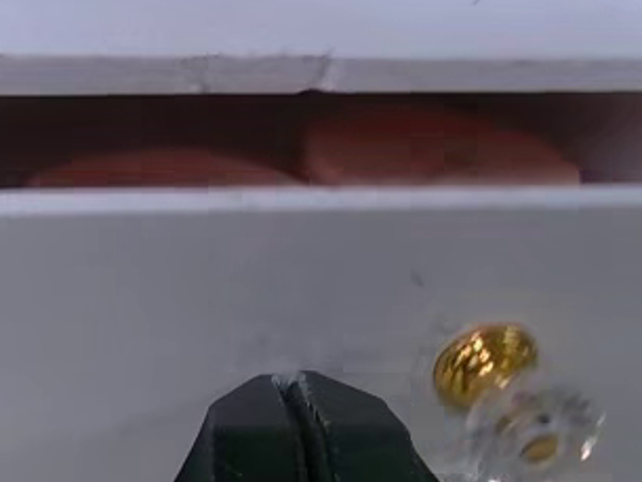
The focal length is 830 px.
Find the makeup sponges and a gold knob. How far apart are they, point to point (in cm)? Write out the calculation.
Makeup sponges: pixel (438, 150), depth ≈ 15.9 cm
Gold knob: pixel (480, 367), depth ≈ 10.9 cm
Gap in the image plane ≈ 4.1 cm
Depth gap = 15.9 - 10.9 = 5.0 cm
Total distance = √(gap in the image plane² + depth gap²) = √(4.1² + 5.0²) = 6.5 cm
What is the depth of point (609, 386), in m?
0.116
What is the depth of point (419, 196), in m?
0.096
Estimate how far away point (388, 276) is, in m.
0.098
